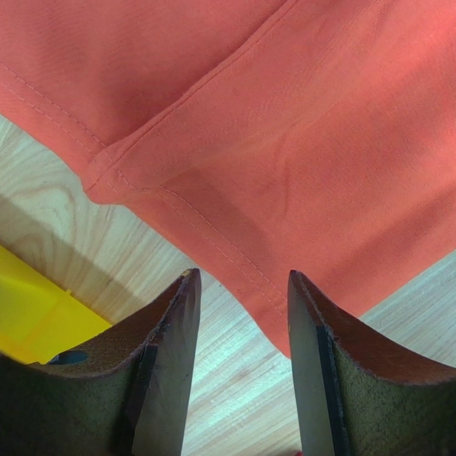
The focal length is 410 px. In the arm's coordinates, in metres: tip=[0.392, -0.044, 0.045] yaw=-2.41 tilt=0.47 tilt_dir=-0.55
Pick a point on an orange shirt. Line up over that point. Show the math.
Orange shirt: pixel (368, 143)
Where the gripper would land: (256, 242)
Offset right in the image ≈ 0.043 m
Offset up in the image ≈ 0.045 m
Image right, in the arm's axes = (cos(yaw), sin(yaw)) = (cos(-2.41), sin(-2.41)) = (-0.744, -0.668)
Image up, in the arm's axes = (-sin(yaw), cos(yaw)) = (0.668, -0.744)
Move = offset right * image right + offset up * image up = 0.043 * (-0.744, -0.668) + 0.045 * (0.668, -0.744) = (-0.002, -0.062) m
Goal = tip + move = (0.392, -0.044) + (-0.002, -0.062) = (0.390, -0.106) m
Length of the move = sqrt((-0.002)^2 + (-0.062)^2) = 0.062 m
Already lined up (within 0.02 m)? 0.062 >= 0.02, so no
